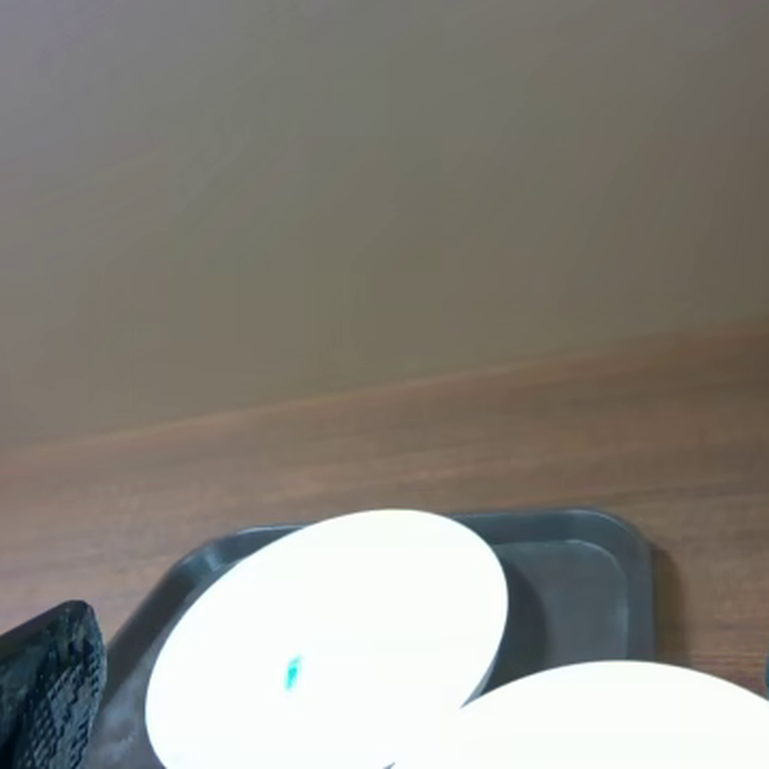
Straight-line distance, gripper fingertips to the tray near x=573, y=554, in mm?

297 mm

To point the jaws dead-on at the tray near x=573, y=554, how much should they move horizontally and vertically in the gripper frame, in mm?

right: 73 mm and down: 170 mm

